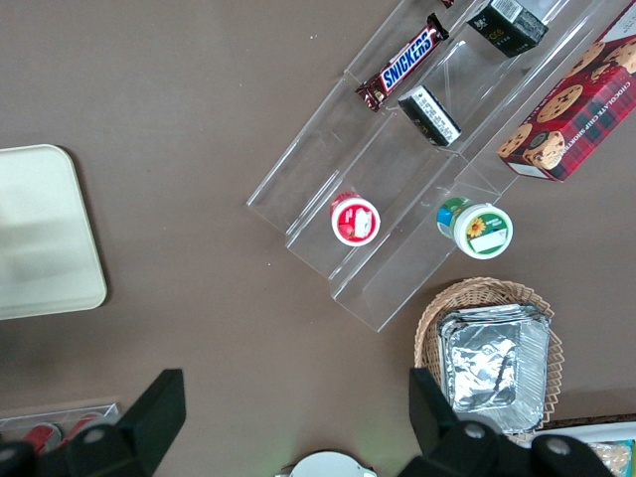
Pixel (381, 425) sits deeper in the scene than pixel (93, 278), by 9.3 cm.
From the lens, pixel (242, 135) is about 57.3 cm away.
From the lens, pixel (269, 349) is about 65.8 cm away.
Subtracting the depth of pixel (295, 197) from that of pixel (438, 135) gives -17.7 cm.
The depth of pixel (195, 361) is 65.8 cm.
